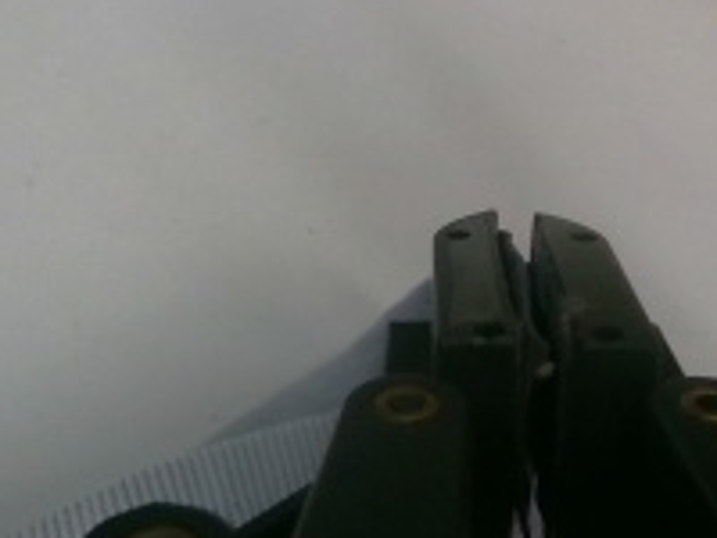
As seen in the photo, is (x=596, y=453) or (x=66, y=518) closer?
(x=596, y=453)

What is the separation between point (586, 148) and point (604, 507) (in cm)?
9.9

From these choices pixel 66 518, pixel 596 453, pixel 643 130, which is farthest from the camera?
pixel 643 130

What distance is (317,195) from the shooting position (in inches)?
6.05

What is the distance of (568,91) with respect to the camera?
0.542 feet

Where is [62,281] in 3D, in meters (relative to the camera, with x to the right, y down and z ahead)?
(-0.052, 0.002, 0.145)

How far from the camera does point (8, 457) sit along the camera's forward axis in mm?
136

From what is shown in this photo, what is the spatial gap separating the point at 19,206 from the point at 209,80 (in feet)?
0.139

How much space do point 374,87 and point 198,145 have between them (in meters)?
0.037

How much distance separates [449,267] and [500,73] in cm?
8.0

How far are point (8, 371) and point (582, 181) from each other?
114 mm

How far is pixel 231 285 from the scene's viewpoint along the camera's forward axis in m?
0.147

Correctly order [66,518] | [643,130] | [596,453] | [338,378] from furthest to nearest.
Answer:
[643,130]
[338,378]
[66,518]
[596,453]

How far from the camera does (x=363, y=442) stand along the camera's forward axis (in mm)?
68

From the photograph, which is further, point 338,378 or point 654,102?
point 654,102

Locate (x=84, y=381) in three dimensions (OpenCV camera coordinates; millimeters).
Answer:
(-47, 19, 140)

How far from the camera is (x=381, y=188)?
0.509 feet

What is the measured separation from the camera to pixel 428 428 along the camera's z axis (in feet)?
0.229

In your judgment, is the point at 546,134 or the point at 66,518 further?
the point at 546,134

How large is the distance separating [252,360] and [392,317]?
27 mm

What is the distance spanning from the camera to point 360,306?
0.486 feet

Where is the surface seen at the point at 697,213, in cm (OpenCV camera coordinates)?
(7.3, -1.2, 16.0)

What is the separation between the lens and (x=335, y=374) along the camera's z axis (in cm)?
14.4
